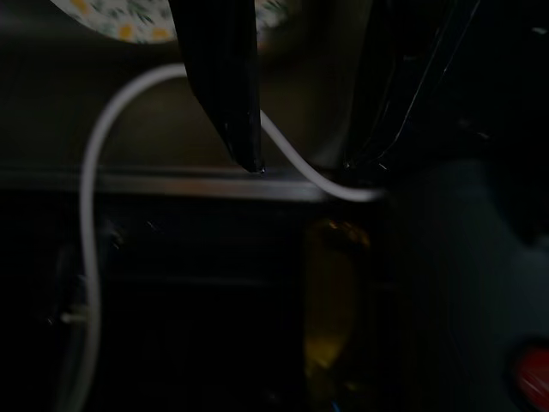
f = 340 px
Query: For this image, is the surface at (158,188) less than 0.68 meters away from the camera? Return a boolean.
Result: True
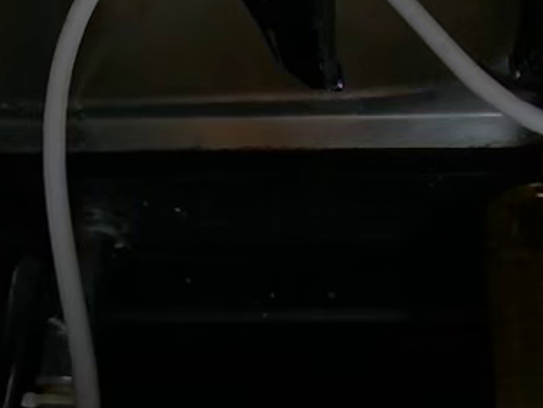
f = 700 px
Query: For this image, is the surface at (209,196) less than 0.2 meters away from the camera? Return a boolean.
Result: False
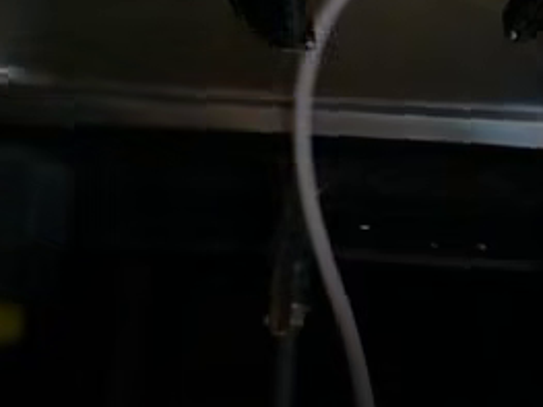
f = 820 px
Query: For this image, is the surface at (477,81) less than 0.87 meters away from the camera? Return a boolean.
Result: True
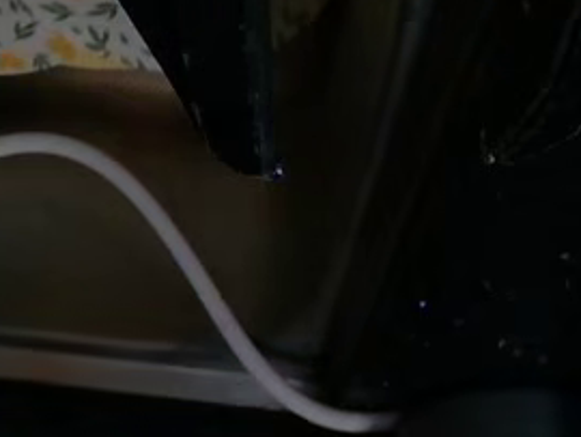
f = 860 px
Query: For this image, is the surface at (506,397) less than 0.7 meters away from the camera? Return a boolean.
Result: True
